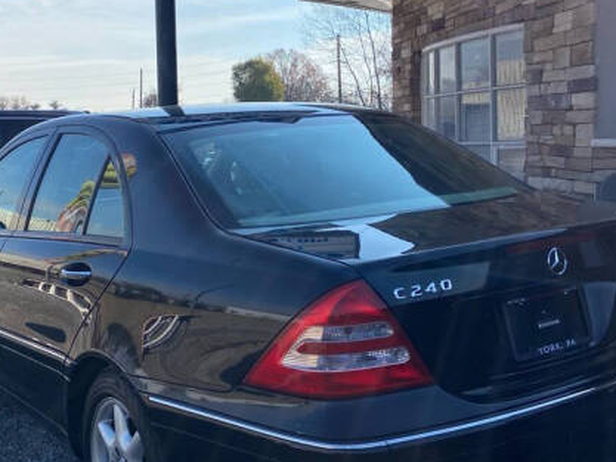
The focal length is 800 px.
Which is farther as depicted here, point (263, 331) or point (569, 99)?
point (569, 99)

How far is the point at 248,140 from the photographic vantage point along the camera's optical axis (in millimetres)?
3015

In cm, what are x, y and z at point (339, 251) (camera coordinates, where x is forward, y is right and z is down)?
(220, 8, 5)

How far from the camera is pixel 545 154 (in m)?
7.32

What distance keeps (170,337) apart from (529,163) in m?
5.82

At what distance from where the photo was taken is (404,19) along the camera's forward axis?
439 inches

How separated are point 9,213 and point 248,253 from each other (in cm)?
185

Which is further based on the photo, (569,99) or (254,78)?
(254,78)

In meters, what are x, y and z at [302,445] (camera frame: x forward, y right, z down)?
(2.07, -0.02, 0.53)

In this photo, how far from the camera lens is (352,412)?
206 cm

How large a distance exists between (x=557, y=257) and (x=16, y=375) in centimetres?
230

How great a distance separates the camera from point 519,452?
223 cm

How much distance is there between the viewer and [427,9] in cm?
1011

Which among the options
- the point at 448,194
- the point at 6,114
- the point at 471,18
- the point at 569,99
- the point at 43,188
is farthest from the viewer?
the point at 6,114

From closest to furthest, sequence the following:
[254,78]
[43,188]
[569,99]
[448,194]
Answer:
[448,194] < [43,188] < [569,99] < [254,78]

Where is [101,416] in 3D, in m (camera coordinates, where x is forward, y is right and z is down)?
(2.82, -0.73, 0.65)

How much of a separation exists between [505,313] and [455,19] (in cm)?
746

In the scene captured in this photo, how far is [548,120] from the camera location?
719cm

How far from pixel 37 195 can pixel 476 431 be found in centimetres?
221

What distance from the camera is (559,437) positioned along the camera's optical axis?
232 cm

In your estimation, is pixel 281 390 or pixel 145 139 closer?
pixel 281 390

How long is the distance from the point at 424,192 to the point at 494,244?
62 centimetres

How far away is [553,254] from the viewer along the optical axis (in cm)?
237
